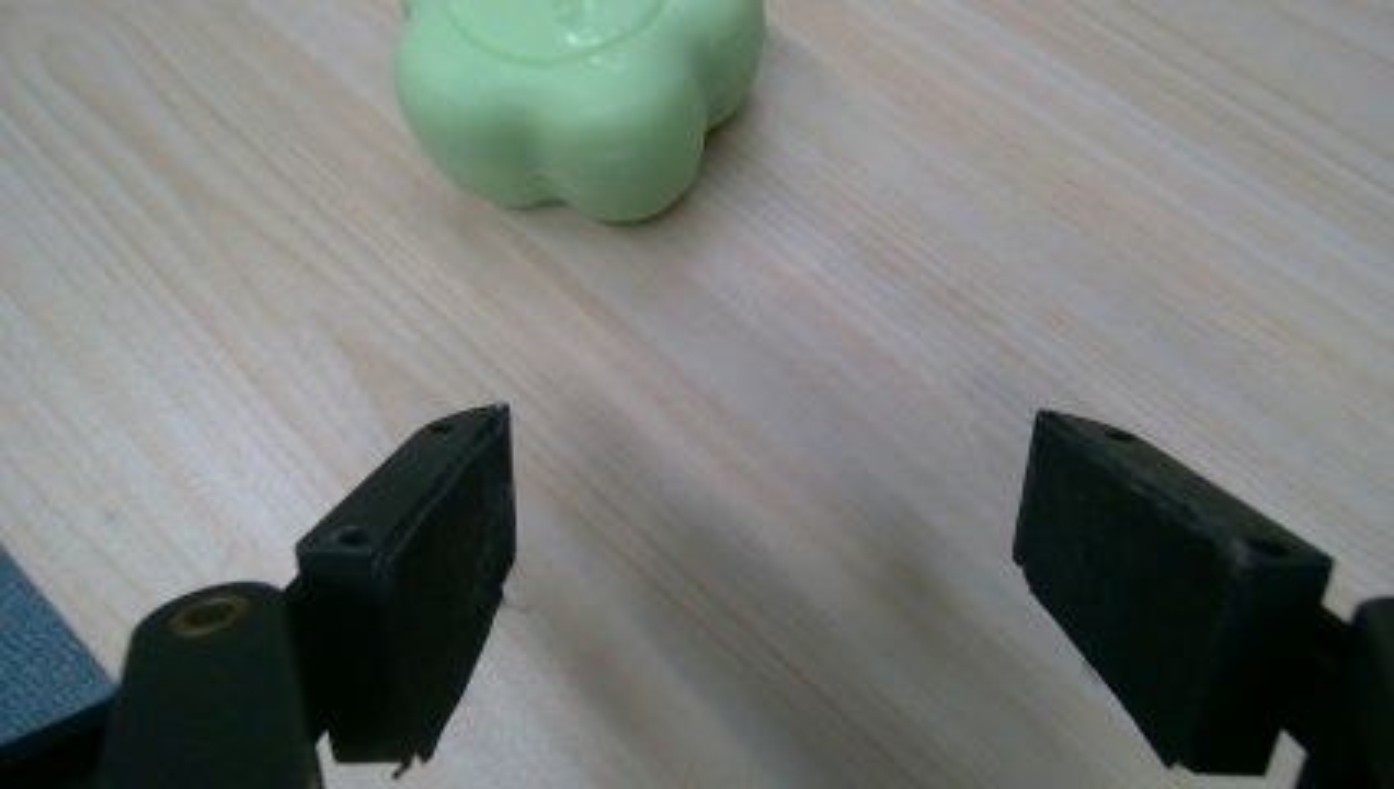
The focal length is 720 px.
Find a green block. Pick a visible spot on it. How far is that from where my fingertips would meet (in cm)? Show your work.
Where the fingertips would meet: pixel (752, 435), depth: about 11.2 cm
Green block: pixel (586, 90), depth: about 11.0 cm
Ahead = object depth - fingertip depth = 11.0 - 11.2 = -0.2 cm
Right of the fingertips: about -2.6 cm
Down from the fingertips: about -5.3 cm
Total distance = sqrt(ahead^2 + right^2 + down^2) = sqrt((-0.2)^2 + (-2.6)^2 + (-5.3)^2) = 5.9 cm
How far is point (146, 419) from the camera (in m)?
0.134
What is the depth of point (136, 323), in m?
0.140
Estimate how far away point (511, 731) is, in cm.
11.9
